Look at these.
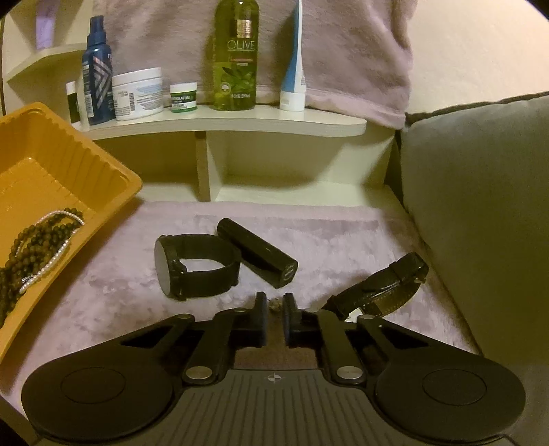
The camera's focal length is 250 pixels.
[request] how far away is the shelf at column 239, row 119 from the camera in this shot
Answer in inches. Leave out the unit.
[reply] 8.7
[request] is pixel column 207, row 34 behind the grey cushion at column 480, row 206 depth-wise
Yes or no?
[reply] yes
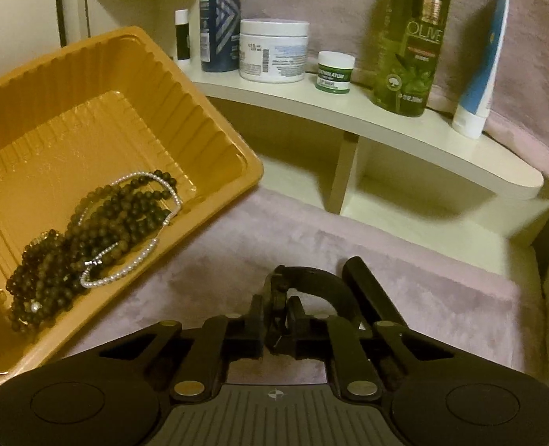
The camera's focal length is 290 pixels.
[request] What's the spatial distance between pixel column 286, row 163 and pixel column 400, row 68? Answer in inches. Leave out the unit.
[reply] 6.8
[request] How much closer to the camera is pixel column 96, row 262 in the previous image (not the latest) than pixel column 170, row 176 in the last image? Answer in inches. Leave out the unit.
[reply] 2.8
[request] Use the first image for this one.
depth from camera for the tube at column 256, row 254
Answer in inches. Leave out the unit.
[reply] 7.5
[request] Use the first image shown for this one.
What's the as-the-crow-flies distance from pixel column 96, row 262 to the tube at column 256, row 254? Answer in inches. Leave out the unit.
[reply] 5.9
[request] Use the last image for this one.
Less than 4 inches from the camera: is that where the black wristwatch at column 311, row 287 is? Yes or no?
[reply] no
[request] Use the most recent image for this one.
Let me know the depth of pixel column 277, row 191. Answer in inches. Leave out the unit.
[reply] 11.6
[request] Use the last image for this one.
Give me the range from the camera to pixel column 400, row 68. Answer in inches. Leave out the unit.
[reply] 7.4
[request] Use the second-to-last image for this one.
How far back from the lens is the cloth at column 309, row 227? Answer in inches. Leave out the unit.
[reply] 9.9
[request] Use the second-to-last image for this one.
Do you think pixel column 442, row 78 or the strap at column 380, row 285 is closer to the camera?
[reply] strap at column 380, row 285
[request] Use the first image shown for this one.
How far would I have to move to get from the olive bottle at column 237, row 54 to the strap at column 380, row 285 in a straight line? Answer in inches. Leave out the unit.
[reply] 9.6
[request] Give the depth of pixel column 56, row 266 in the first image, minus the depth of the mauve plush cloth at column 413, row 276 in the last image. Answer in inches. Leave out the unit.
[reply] -3.0
